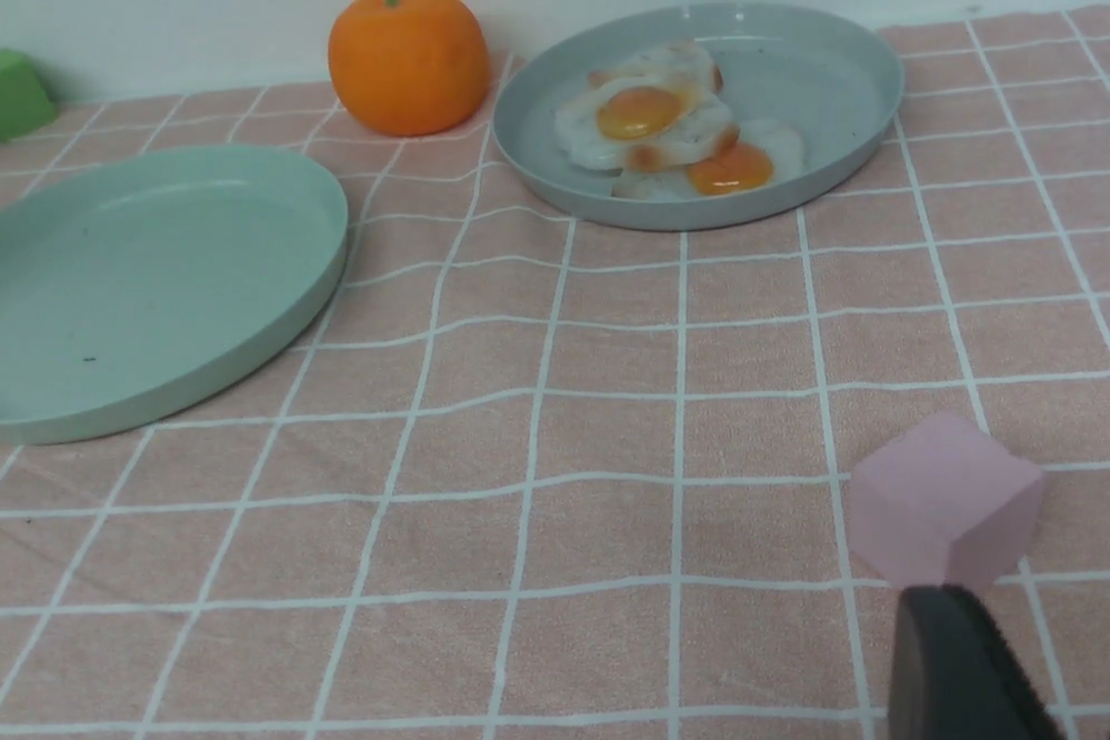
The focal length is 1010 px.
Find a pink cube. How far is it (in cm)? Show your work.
Pixel: (941, 492)
Opposite edges: (864, 459), (1018, 561)
Apparent span = √((1018 − 864)² + (561 − 459)²) = 185 px
Physical span ≈ 5.0 cm
Distance from the camera = focal length × physical span / apparent span = 1010 × 5.0 / 185 = 27.3 cm
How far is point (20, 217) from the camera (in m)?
0.459
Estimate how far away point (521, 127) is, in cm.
48.0
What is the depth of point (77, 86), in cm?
58.4
